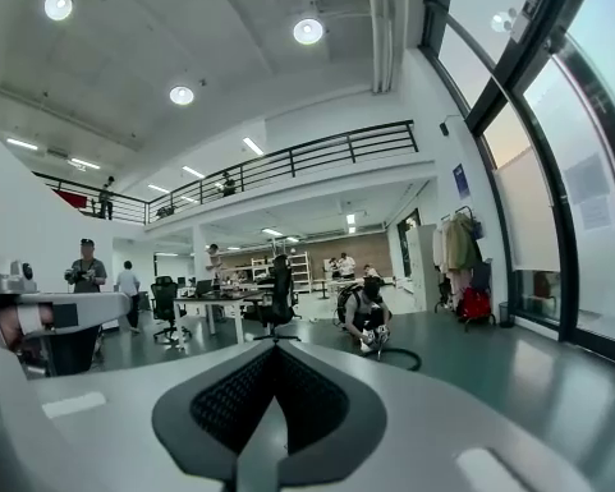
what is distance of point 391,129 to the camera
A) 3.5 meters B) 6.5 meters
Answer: A
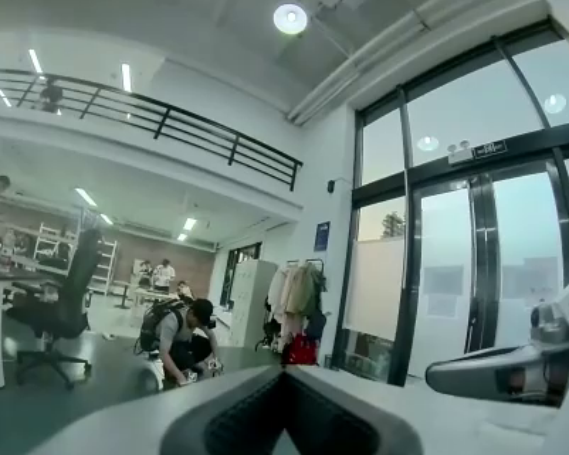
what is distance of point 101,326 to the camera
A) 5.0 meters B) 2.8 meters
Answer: B
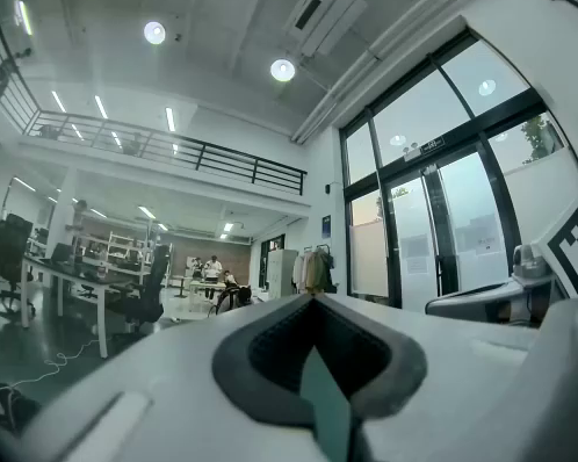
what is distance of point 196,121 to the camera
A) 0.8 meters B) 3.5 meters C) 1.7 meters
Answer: B
